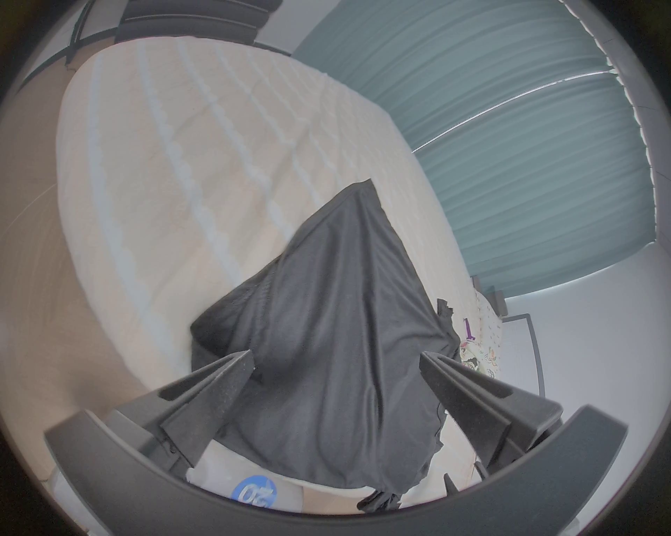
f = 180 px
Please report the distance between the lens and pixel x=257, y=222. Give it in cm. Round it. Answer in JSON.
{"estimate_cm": 17}
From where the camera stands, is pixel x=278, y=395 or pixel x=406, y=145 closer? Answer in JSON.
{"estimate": "pixel x=278, y=395"}
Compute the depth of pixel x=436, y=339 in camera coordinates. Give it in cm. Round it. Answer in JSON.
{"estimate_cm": 40}
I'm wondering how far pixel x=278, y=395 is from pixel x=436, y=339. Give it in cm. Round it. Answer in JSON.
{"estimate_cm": 41}
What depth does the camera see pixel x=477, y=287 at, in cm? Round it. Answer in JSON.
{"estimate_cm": 147}
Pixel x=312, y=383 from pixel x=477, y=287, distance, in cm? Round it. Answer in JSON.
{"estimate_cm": 192}
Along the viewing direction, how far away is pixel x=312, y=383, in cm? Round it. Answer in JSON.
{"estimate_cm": 16}
